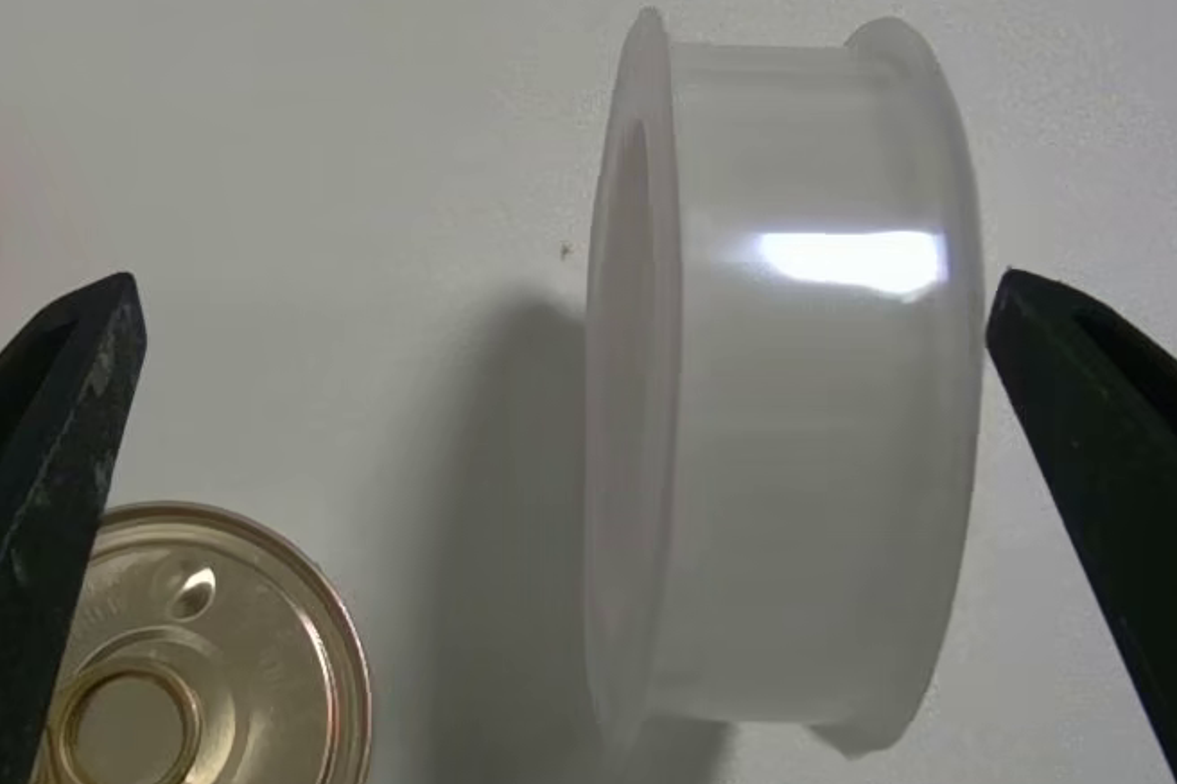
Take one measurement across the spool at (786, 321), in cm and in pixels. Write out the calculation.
Actual size ≈ 8.6 cm
Endpoints: (769, 721), (798, 47)
Apparent size = √((798 - 769)² + (721 - 47)²) = 675 px
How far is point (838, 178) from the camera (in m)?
0.134
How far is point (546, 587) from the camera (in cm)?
21.4
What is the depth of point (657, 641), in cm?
13.7
